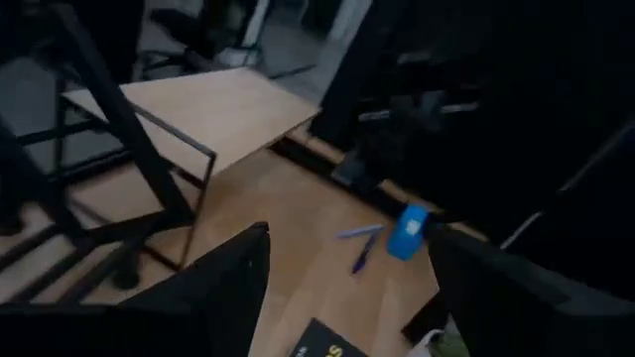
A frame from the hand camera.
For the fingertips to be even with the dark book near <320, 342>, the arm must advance 21cm.
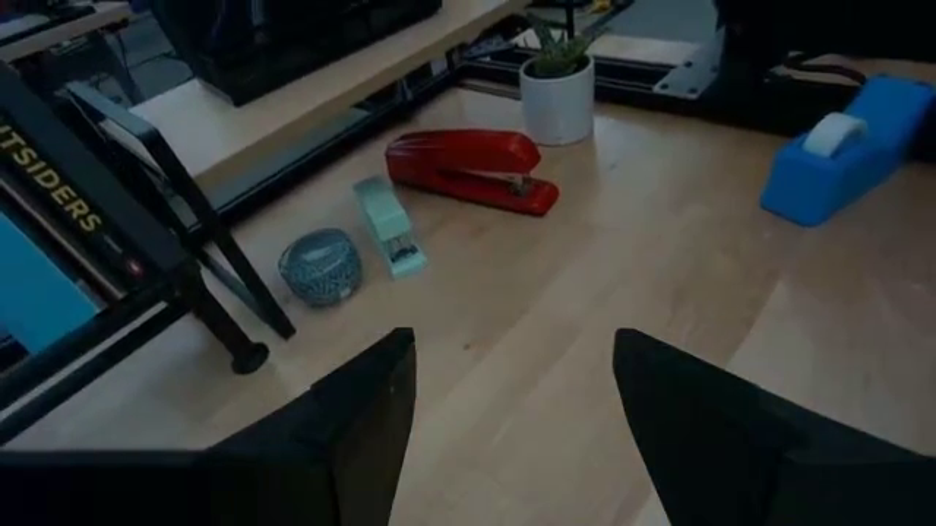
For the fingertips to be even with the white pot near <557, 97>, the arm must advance 40cm.
